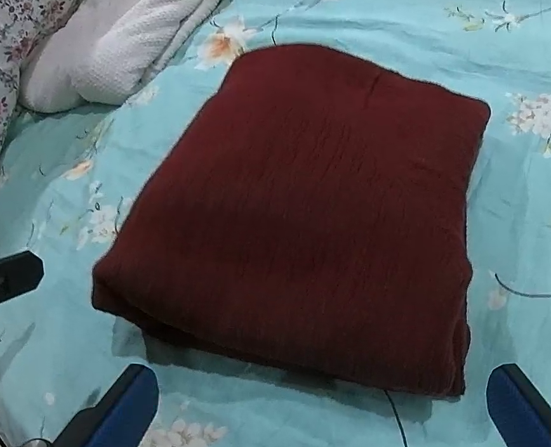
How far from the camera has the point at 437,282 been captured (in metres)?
0.166

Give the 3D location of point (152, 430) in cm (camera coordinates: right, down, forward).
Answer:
(-7.8, 12.2, 20.4)

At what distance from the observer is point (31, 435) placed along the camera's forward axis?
8.96 inches

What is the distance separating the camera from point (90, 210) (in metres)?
0.362

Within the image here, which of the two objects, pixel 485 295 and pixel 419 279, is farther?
pixel 485 295

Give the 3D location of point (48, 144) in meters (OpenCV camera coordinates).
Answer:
(-0.348, -0.124, 0.515)

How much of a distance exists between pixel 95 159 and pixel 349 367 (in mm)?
382

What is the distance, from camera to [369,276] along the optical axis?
0.586 feet

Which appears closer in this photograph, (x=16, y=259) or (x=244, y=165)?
(x=16, y=259)

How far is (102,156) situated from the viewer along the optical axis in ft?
1.377

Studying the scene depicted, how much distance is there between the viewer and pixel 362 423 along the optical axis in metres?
0.176

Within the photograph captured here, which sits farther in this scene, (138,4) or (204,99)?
(138,4)

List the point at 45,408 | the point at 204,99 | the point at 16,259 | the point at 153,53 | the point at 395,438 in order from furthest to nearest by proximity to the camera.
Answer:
1. the point at 153,53
2. the point at 204,99
3. the point at 45,408
4. the point at 395,438
5. the point at 16,259

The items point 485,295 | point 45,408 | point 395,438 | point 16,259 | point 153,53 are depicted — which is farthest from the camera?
point 153,53

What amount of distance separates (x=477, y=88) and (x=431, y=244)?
22.3cm

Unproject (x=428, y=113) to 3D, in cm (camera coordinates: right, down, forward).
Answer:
(10.4, -7.8, 25.0)

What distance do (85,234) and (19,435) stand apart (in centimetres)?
19.4

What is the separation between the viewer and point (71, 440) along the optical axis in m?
0.074

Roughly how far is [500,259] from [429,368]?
10.4cm

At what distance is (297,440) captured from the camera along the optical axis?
180mm

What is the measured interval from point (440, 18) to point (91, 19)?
0.583 meters

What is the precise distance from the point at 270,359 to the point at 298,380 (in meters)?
0.019

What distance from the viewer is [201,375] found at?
0.720ft
